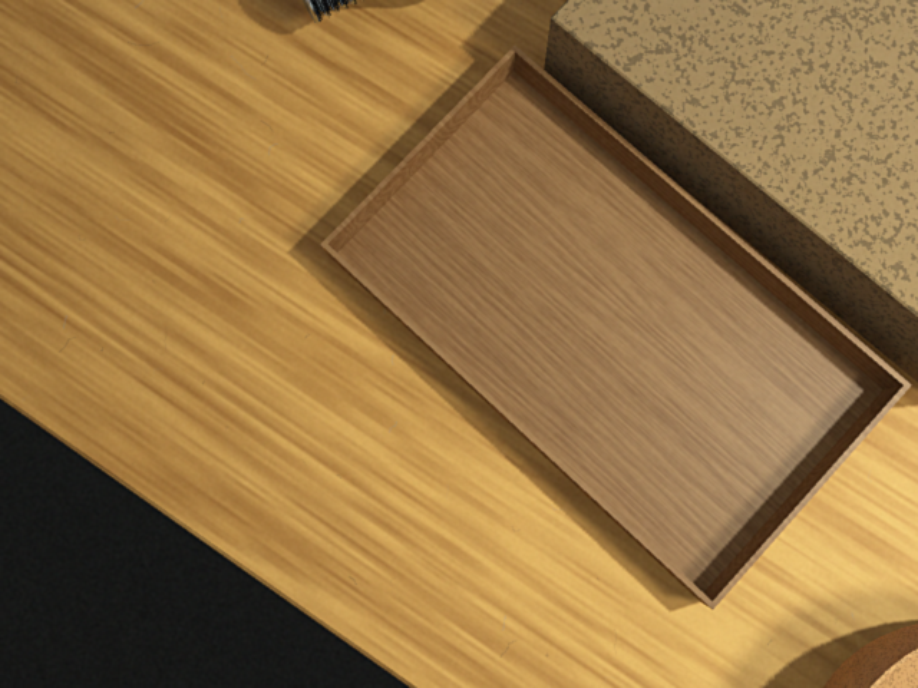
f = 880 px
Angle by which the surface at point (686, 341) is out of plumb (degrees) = 90
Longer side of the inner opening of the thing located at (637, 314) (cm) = 21
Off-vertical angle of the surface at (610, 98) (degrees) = 0
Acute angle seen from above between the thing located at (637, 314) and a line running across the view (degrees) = 43
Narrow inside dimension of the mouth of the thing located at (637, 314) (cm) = 11
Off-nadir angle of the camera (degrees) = 9
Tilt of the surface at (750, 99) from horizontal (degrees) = 0
